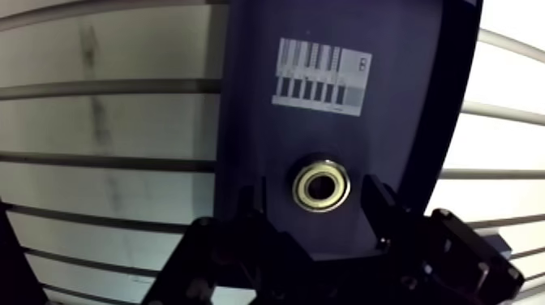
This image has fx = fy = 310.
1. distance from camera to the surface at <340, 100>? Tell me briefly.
Approximately 0.17 m.
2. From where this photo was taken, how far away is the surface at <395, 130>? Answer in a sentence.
I'd estimate 0.17 m.
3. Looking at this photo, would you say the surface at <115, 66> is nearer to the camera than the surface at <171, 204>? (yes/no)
Yes.
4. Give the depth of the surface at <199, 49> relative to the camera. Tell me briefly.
0.16 m from the camera.
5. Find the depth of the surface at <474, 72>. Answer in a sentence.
I'd estimate 0.16 m.
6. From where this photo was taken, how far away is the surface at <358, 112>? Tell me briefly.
Estimated at 0.17 m.
